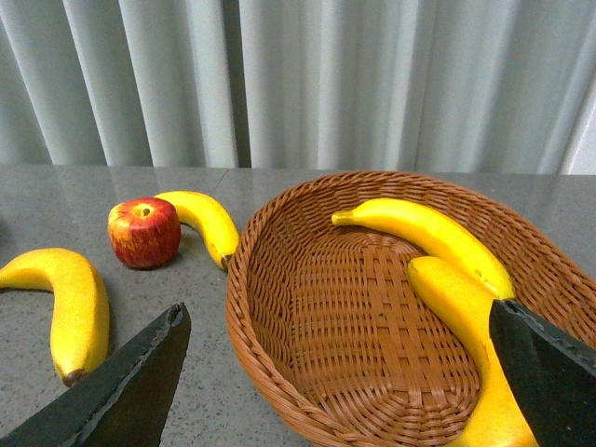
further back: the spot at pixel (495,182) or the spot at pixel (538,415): The spot at pixel (495,182)
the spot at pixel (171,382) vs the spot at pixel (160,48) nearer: The spot at pixel (171,382)
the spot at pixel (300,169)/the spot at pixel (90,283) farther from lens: The spot at pixel (300,169)
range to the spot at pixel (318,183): 0.41 metres
